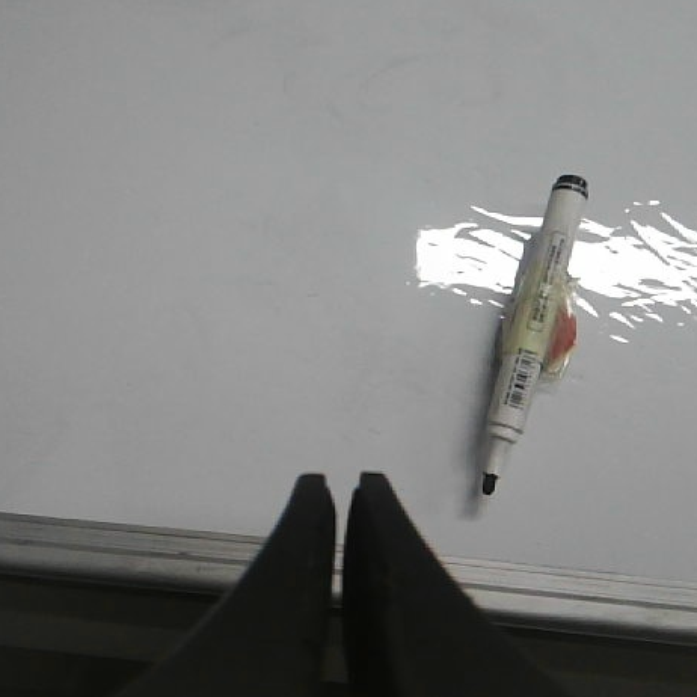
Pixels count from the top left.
To line the gripper up with the marker at (533, 338), it needs to move 7.8 cm right.
Moving straight along its axis, the tool tip reaches the level of the marker at (533, 338) after 17.7 cm.
